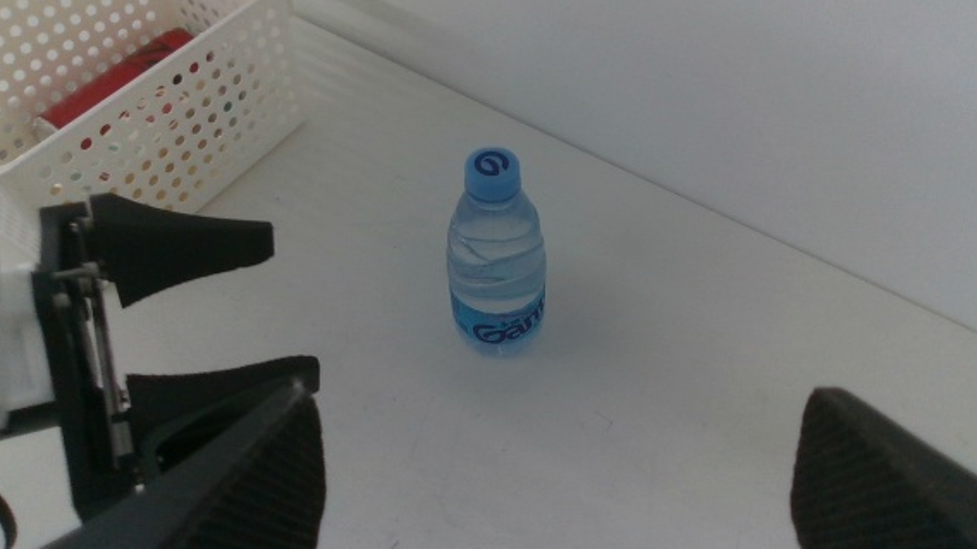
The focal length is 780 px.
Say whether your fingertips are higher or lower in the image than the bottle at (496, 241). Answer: The fingertips are lower in the image.
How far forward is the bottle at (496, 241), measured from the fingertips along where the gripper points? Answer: It's 330 mm.
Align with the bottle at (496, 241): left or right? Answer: Left, I think.
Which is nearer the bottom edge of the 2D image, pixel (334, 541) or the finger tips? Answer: Pixel (334, 541) is nearer the bottom of the 2D image than the finger tips.
